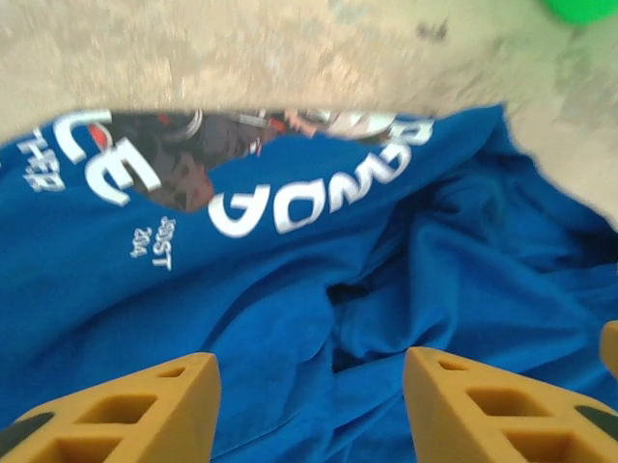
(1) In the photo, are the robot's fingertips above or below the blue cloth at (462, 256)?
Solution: below
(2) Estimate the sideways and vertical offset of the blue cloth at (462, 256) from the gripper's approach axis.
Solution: right: 91 mm, down: 40 mm
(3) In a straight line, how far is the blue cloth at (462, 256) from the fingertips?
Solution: 159 mm
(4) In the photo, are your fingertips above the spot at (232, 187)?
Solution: no
